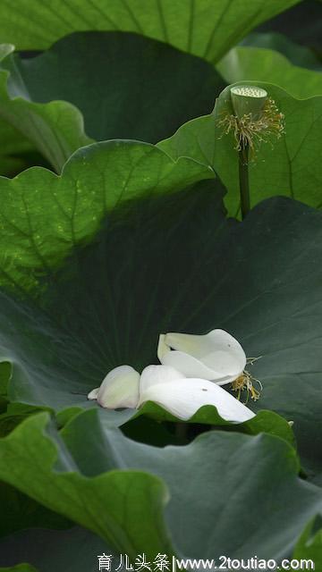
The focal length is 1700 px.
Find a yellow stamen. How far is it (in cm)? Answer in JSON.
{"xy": [254, 127], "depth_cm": 164.5}
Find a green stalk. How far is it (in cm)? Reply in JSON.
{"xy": [244, 180], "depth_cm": 169.4}
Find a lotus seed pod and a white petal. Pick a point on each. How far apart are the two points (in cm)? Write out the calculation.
Lotus seed pod: pixel (248, 101), depth: about 162.7 cm
White petal: pixel (196, 399), depth: about 149.6 cm
Gap in the image plane: about 28.1 cm
Depth gap = 162.7 - 149.6 = 13.1 cm
Straight-line distance = sqrt(gap in the image plane^2 + depth gap^2) = sqrt(28.1^2 + 13.1^2) = 31.0 cm
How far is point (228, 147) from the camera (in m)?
1.689
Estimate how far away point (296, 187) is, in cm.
173.0
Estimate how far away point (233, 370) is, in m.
1.555
